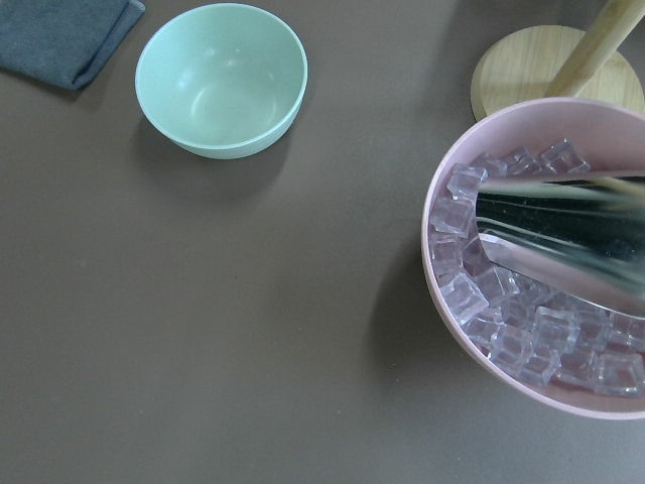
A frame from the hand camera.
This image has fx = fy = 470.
If I'm looking through this camera, how far away is the spot at pixel <398, 411> (centimeters)?
34.0 centimeters
Who's farther from the camera here, the spot at pixel <491, 399> or the spot at pixel <177, 102>?
The spot at pixel <177, 102>
Which of the two, the spot at pixel <624, 205> or the spot at pixel <180, 155>, is further from the camera?
The spot at pixel <180, 155>
Could you check if the spot at pixel <245, 250> is closer to the camera than 70 centimeters?
Yes
How far off is the spot at pixel <367, 381> from whoever took this picture (centimeters)?
34.6 centimeters
Measure how far the spot at pixel <398, 411> and the spot at pixel <245, 250> are from each other. Use centimeters.
17.0 centimeters
Could you work out the distance between the spot at pixel <367, 381> and the spot at pixel <491, 399> (centimeters)?
9.2 centimeters
